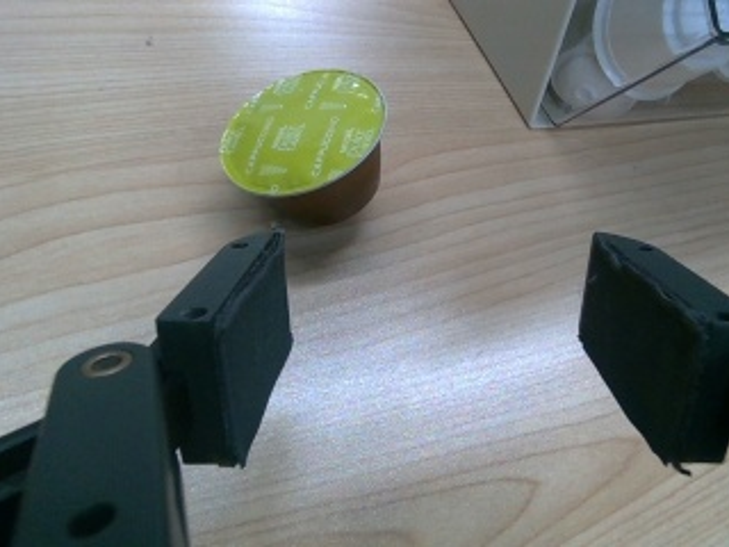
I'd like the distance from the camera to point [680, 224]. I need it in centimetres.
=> 20.6cm
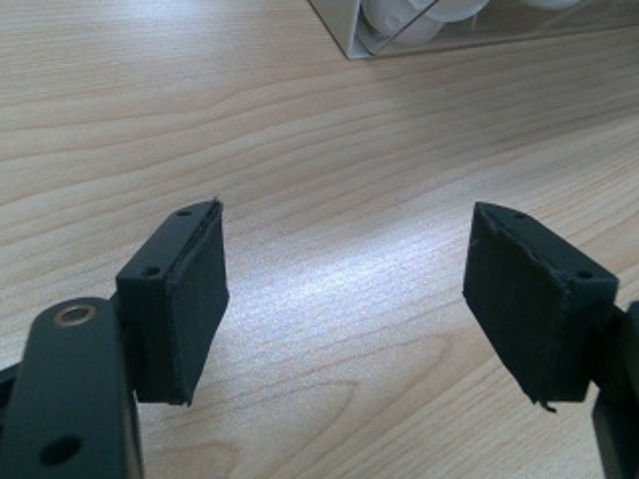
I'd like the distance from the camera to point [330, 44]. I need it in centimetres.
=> 21.6cm
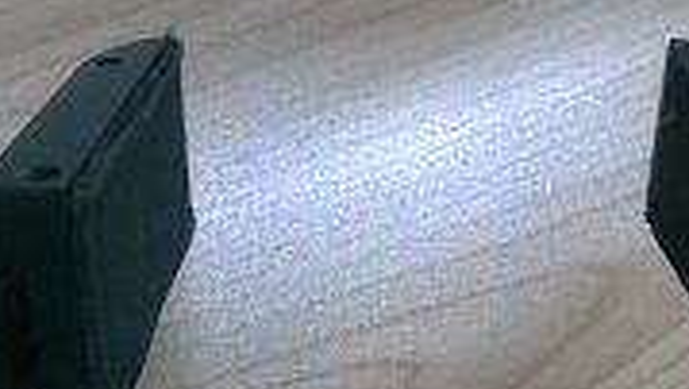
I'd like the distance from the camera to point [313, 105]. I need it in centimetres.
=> 14.2cm
